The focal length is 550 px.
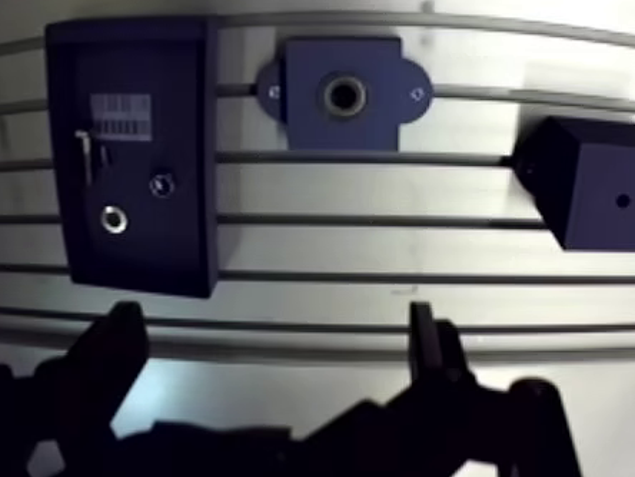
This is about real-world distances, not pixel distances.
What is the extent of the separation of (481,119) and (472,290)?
0.466 feet

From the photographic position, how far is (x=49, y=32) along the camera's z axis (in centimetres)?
33.3

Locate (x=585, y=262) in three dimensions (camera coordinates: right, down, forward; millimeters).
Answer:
(218, 19, 410)

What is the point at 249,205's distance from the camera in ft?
1.363

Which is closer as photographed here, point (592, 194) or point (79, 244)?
point (592, 194)

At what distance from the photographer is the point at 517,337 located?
448mm

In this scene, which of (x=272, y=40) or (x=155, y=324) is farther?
(x=155, y=324)

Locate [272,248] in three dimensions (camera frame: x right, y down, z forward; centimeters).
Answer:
(-3.5, 0.8, 43.0)

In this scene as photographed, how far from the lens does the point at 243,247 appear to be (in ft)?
1.418

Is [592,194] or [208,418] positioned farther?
[208,418]

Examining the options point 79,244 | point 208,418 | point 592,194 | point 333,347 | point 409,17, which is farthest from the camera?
point 208,418

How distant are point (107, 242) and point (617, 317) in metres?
0.444

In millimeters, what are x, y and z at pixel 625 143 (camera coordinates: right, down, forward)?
(192, -61, 302)

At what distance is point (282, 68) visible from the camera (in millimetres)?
357

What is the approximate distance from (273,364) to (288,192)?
0.155m

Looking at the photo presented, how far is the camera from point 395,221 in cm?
41.7

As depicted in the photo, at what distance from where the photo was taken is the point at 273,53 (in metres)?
0.363

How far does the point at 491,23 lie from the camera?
34.3cm

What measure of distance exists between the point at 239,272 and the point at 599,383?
342 millimetres

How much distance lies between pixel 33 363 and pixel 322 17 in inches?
16.87

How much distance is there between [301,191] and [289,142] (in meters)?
0.052

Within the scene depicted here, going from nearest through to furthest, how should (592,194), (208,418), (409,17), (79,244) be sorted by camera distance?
(592,194) < (409,17) < (79,244) < (208,418)

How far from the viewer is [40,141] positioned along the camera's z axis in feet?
1.330
